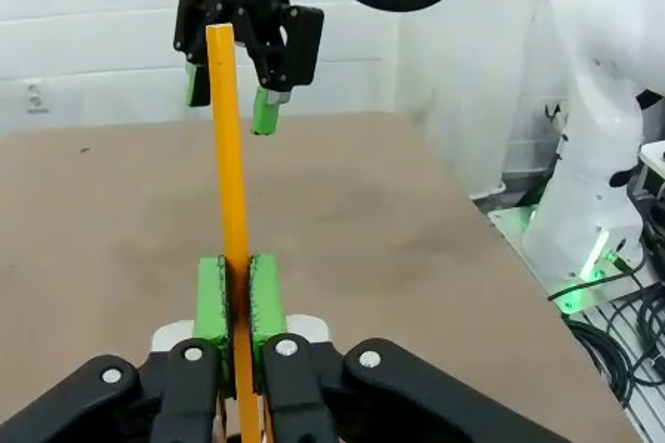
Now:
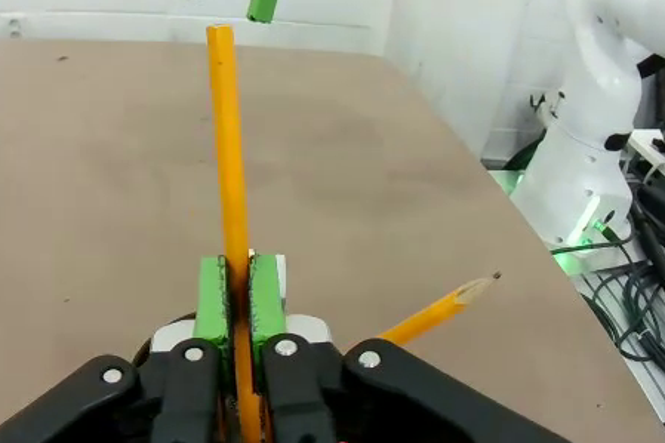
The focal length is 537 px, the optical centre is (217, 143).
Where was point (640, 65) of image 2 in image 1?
[640, 97]
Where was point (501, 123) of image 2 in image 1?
[519, 136]
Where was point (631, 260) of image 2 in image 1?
[642, 285]
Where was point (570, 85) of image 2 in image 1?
[573, 125]
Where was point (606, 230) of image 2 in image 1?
[617, 260]
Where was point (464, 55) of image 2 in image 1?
[476, 76]
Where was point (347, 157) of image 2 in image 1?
[358, 233]
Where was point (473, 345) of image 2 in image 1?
hidden
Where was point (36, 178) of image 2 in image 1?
[72, 284]
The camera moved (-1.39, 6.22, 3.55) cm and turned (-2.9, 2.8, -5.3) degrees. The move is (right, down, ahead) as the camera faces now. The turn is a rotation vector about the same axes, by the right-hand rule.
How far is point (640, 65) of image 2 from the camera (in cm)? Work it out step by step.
Same point in image 1: (640, 97)
Lens distortion: too large to triangulate
Estimated depth ≈ 55.9 cm
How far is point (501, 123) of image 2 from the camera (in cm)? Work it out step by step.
Same point in image 1: (519, 136)
Lens distortion: too large to triangulate
Estimated depth ≈ 184.4 cm
